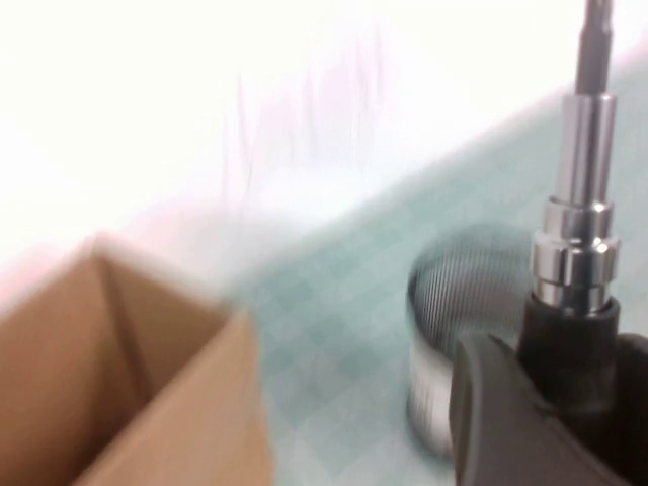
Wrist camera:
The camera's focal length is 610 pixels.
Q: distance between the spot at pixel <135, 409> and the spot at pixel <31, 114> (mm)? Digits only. 186
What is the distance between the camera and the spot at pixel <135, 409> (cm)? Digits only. 38.3
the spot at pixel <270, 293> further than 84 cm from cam no
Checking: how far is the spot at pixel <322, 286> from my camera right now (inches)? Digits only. 19.8
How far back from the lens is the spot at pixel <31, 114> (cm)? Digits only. 35.8
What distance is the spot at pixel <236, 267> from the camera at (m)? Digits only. 0.522
